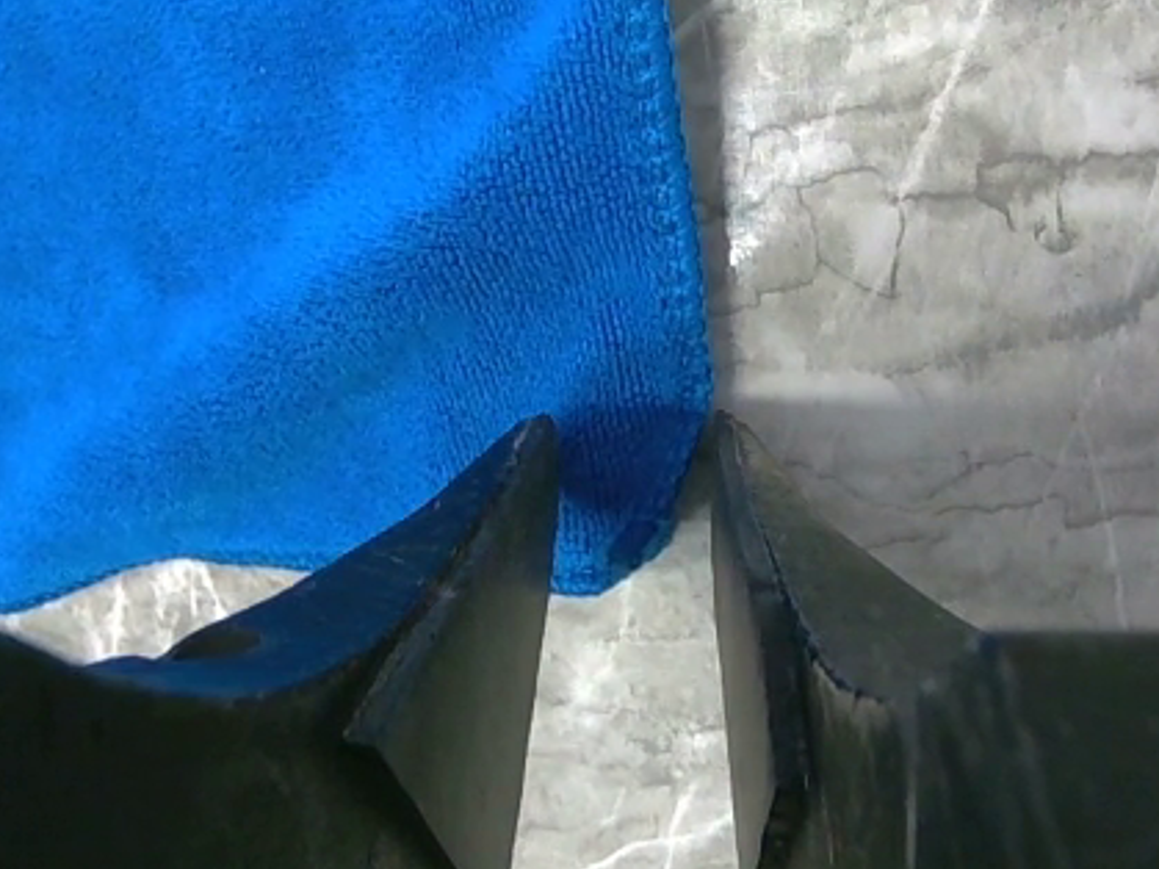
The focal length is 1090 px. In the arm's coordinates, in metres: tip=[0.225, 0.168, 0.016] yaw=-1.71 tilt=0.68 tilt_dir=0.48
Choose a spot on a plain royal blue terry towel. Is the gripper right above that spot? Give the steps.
Plain royal blue terry towel: at (225, 156)
Where the gripper would land: (639, 442)
Error right in the image ≈ -0.070 m
Error up in the image ≈ 0.035 m
Image right, in the arm's axes = (cos(yaw), sin(yaw)) = (cos(-1.71), sin(-1.71)) = (-0.139, -0.990)
Image up, in the arm's axes = (-sin(yaw), cos(yaw)) = (0.990, -0.139)
Move = error right * image right + error up * image up = -0.070 * (-0.139, -0.990) + 0.035 * (0.990, -0.139) = (0.044, 0.064) m
New position = tip + move = (0.225, 0.168) + (0.044, 0.064) = (0.269, 0.232) m
Distance to move = sqrt(0.044^2 + 0.064^2) = 0.078 m
Lined up (within 0.02 m)? 0.078 >= 0.02, so no
